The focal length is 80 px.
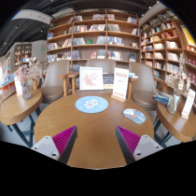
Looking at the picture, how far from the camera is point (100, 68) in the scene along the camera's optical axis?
1.01 metres

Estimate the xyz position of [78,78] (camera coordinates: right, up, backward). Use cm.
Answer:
(-46.5, 44.2, -182.2)

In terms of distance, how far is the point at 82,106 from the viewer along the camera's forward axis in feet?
1.53

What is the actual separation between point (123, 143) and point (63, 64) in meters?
1.32

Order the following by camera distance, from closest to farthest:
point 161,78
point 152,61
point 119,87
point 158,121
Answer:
point 119,87
point 158,121
point 161,78
point 152,61

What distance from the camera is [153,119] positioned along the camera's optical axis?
1.13 meters

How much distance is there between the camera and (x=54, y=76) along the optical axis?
1.14m

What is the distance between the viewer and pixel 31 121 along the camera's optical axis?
75.5 centimetres

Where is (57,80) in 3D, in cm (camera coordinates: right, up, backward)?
(-63.5, 26.7, -114.8)

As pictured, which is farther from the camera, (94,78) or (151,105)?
(94,78)

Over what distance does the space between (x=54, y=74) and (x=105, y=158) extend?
1304 millimetres

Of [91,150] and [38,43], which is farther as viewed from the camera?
[38,43]

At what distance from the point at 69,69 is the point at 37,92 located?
66.4cm

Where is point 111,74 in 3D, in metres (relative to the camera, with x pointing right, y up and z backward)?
(0.186, 0.324, -1.075)

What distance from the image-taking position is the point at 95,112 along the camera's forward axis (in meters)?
0.42

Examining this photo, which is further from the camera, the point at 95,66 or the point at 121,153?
the point at 95,66

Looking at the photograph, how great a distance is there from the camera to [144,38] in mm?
2532

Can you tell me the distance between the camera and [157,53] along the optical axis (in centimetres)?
193.0

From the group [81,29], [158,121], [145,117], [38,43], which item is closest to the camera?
[145,117]

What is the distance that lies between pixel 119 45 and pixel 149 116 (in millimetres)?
1679

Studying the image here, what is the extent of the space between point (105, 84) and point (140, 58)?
1.41m

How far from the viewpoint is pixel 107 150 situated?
22.6cm

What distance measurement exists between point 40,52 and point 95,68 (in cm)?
620.2
